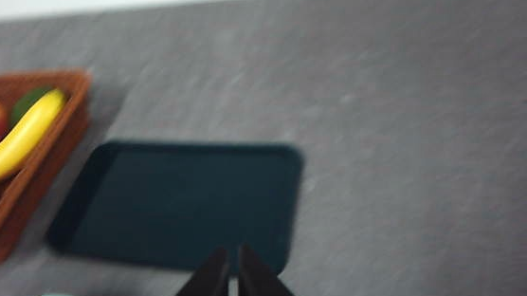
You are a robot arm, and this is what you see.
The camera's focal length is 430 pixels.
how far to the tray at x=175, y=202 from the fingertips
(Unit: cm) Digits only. 34.5
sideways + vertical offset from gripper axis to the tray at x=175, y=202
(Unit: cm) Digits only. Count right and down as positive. [-6.0, 14.1]
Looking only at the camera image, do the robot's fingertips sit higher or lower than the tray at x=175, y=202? lower
